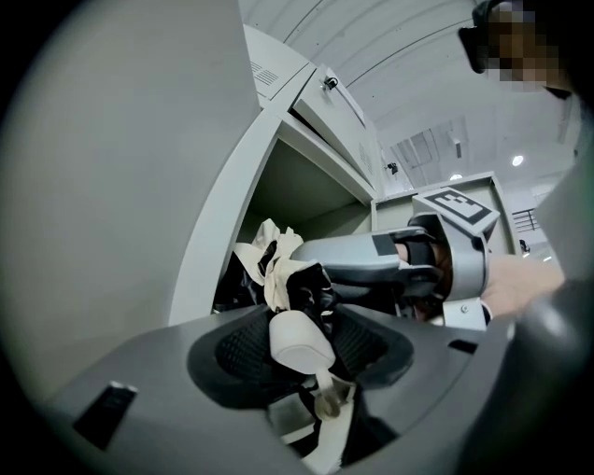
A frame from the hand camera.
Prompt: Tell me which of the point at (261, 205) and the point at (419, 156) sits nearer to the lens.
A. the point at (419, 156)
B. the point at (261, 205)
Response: B. the point at (261, 205)

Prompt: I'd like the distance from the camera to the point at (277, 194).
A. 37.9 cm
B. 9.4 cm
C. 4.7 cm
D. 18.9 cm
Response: A. 37.9 cm

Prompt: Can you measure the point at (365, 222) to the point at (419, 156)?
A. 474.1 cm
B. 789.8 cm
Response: A. 474.1 cm

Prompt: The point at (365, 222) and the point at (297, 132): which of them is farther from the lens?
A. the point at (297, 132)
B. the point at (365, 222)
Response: B. the point at (365, 222)

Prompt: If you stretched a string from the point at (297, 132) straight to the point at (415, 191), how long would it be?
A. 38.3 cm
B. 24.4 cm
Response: B. 24.4 cm

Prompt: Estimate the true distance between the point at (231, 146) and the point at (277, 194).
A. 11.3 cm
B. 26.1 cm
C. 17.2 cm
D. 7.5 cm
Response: B. 26.1 cm

